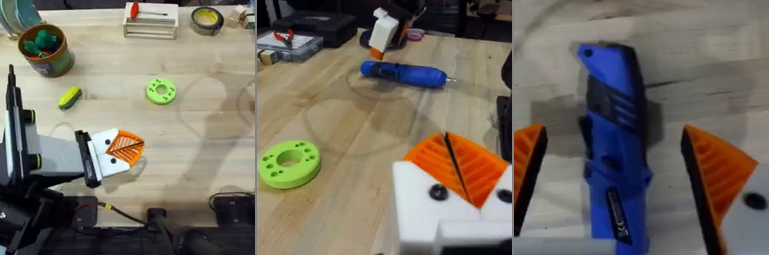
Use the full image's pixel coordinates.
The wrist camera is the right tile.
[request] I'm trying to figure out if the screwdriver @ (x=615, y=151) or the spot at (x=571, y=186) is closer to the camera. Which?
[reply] screwdriver @ (x=615, y=151)
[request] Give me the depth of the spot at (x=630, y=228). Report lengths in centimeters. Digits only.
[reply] 24.5
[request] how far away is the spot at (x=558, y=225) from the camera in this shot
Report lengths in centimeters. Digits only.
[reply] 28.3
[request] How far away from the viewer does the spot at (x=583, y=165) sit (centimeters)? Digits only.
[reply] 27.1
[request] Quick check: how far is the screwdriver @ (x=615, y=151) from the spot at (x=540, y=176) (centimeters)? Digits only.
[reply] 8.3
